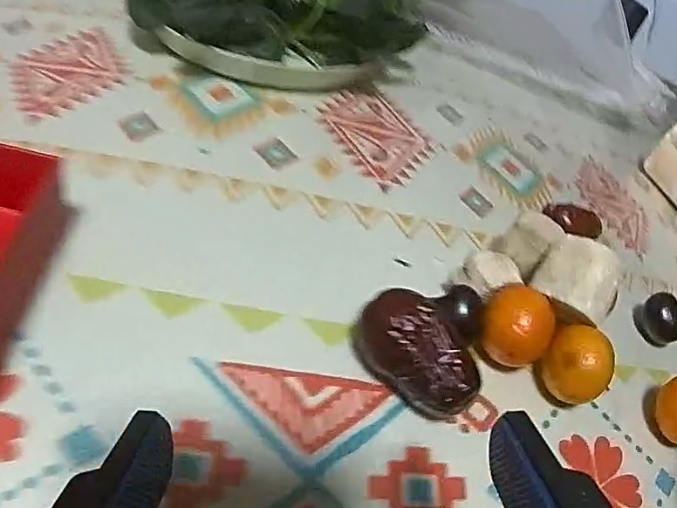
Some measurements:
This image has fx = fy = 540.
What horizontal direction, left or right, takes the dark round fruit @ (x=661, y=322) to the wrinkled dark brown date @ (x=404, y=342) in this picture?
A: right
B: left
B
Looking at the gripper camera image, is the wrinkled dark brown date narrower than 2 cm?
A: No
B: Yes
A
